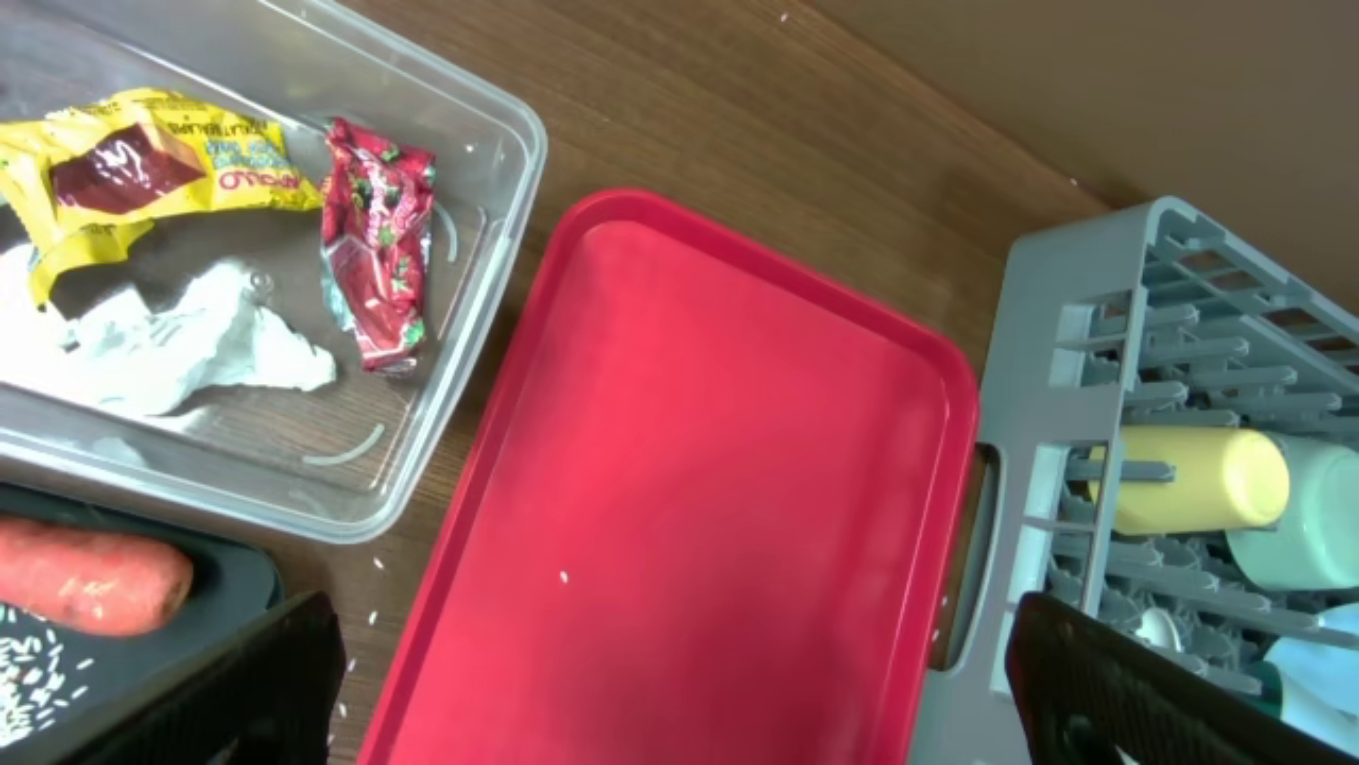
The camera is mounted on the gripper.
How long is the red wrapper at (379, 236), measured along its longest visible side in cm?

Roughly 10.9 cm.

Of the two, the white tissue wad at (194, 343) and the flat red serving tray at (680, 404), which is closest to the camera?

The white tissue wad.

Can you tell how far the crumpled yellow wrapper at (149, 158) is from the camera in cm?

Roughly 27.0 cm.

Does the red wrapper at (379, 236) stretch wider than 1.8 cm?

Yes.

